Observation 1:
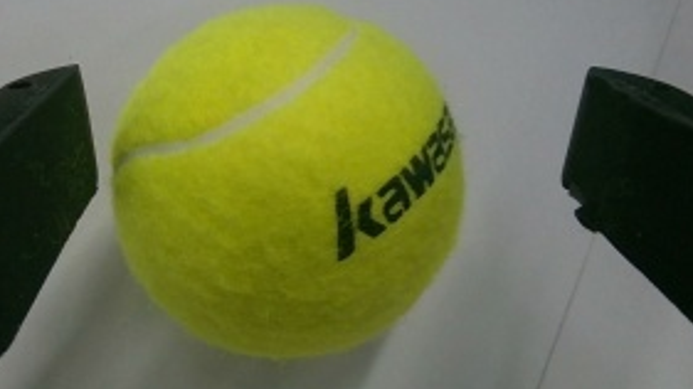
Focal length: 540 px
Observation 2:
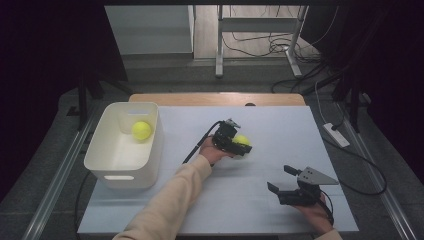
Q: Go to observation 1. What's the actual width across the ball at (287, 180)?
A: 5.7 centimetres.
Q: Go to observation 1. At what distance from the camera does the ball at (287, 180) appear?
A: 7.4 centimetres.
